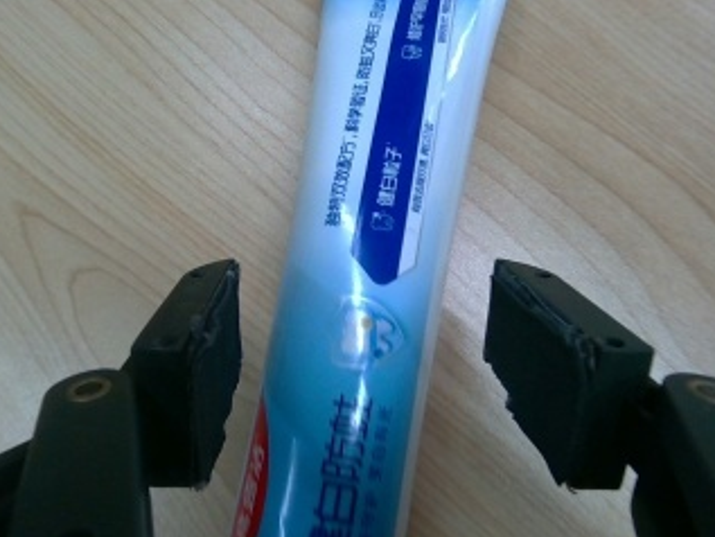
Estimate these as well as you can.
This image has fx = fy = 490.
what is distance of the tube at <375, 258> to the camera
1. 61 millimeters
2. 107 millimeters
2
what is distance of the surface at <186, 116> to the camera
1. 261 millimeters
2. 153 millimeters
2
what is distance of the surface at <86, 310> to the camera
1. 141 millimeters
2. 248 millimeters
1
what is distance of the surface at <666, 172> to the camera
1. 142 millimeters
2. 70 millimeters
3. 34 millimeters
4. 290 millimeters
1
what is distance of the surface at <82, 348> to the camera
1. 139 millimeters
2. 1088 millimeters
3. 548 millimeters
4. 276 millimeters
1
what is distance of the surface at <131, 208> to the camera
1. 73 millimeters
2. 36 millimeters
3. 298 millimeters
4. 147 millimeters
4
